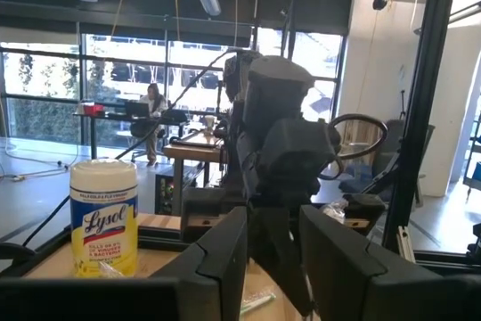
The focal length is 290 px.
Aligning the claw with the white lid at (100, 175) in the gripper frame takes 25 cm left and 12 cm down.
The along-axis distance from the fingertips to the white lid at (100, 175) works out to 33 cm.
